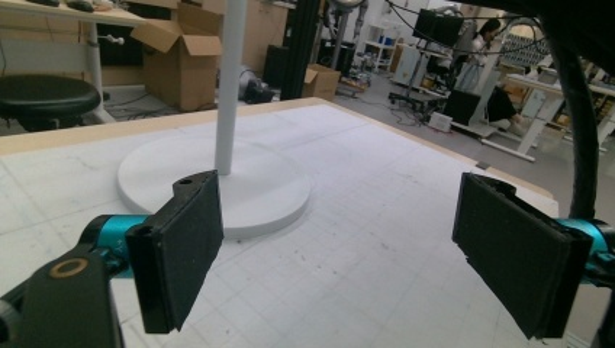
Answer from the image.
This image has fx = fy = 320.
Prompt: Give an estimate of the distance between point [382, 96] and point [54, 167].
A. 203.8 cm
B. 400.4 cm
Response: B.

Prompt: How much depth separates point [54, 167] from point [399, 76]?
A. 393.5 cm
B. 222.1 cm
Response: A.

Prompt: Work out whether point [215, 264] or point [398, 168] is the more distant one.
A. point [398, 168]
B. point [215, 264]
Response: A.

